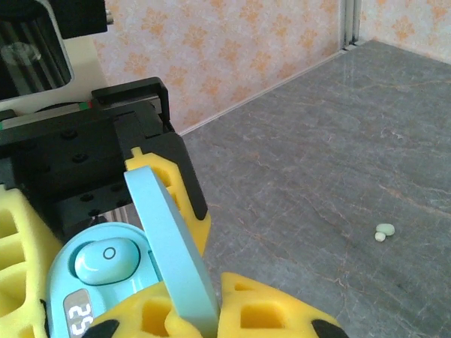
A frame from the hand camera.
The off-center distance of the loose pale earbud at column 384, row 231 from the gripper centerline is 22.3 cm right.
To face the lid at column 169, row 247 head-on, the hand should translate 1.1 cm left and 2.5 cm up.
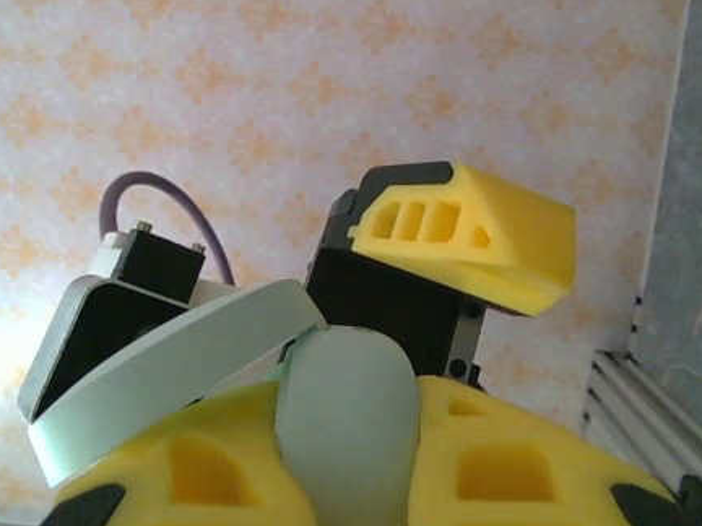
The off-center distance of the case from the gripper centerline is 0.2 cm left.
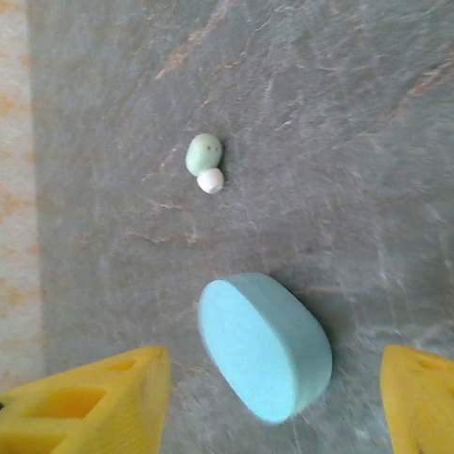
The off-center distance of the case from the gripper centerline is 0.4 cm left.
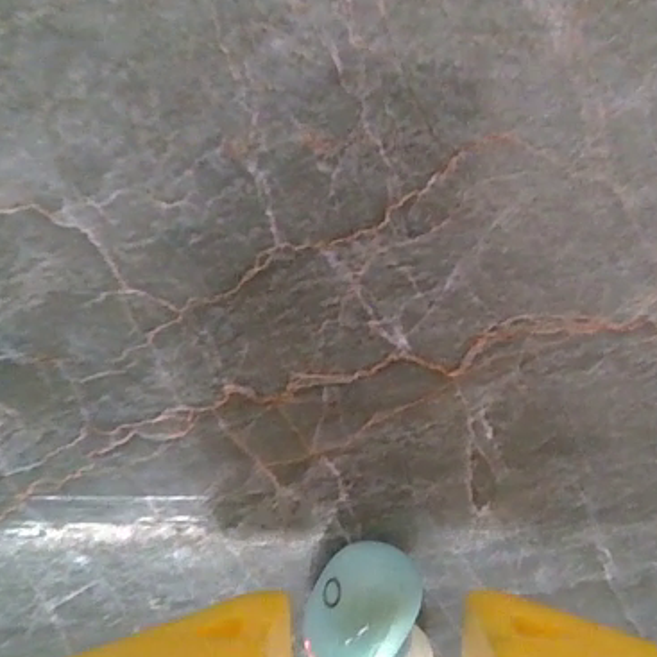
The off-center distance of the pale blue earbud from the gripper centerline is 0.2 cm left.
